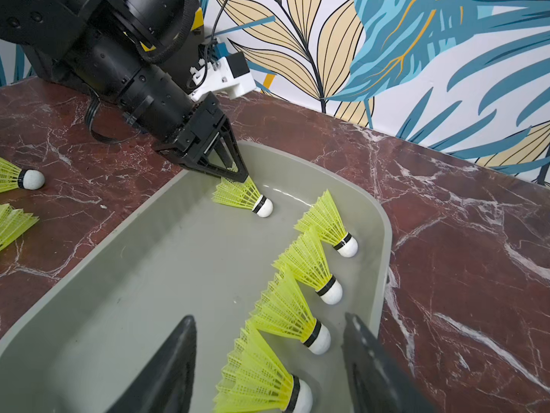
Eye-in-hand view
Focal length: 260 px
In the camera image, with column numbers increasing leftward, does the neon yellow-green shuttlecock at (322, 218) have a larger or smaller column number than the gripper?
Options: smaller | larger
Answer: smaller
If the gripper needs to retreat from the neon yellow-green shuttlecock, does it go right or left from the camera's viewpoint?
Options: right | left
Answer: left
